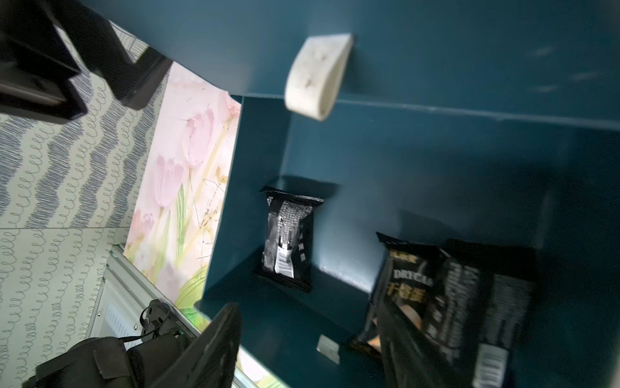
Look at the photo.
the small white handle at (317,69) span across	1.5 cm
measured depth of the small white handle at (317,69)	6.1 cm
